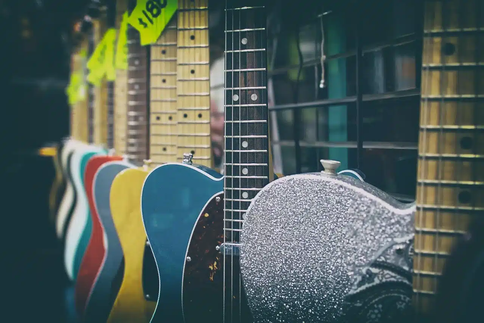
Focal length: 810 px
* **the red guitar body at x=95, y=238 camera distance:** 1.89m.
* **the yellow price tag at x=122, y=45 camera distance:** 1.88m.
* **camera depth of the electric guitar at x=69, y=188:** 2.31m.
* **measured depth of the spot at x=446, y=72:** 1.22m.
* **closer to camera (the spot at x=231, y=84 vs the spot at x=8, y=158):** The spot at x=231, y=84.
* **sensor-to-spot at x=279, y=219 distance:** 1.34m.
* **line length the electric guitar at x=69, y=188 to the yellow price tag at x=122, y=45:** 0.59m.
